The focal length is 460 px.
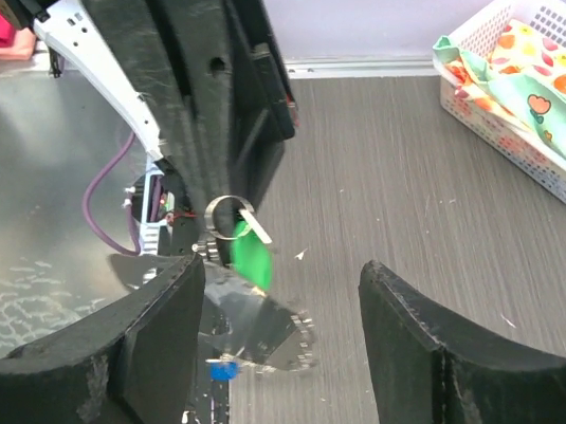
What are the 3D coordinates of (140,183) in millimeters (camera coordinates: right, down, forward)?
(-215, -43, 694)

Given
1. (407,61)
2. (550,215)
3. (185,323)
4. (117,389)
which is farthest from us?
(407,61)

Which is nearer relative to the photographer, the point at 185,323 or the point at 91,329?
the point at 91,329

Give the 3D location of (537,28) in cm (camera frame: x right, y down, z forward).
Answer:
(42.6, -30.7, 75.1)

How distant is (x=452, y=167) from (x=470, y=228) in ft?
0.344

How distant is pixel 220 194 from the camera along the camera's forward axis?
0.190 metres

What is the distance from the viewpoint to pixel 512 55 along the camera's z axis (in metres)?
0.741

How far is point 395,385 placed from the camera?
3.96 inches

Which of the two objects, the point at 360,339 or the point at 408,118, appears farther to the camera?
the point at 408,118

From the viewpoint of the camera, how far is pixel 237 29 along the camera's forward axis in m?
0.192

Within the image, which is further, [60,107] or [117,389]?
[60,107]

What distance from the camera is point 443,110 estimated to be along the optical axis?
29.80 inches

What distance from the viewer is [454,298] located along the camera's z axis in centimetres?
62.2

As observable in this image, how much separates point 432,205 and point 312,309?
0.240 m

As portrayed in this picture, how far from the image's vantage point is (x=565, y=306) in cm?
61.8

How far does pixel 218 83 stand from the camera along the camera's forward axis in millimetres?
189

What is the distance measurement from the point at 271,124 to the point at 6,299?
557 mm

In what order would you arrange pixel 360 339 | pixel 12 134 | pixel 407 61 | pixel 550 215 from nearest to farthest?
1. pixel 360 339
2. pixel 550 215
3. pixel 12 134
4. pixel 407 61

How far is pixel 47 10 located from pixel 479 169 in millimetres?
616

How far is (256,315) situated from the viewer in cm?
19.0

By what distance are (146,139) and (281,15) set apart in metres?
0.378

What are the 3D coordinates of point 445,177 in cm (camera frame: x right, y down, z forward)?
(25.2, -5.4, 70.3)

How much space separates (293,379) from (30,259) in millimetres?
400
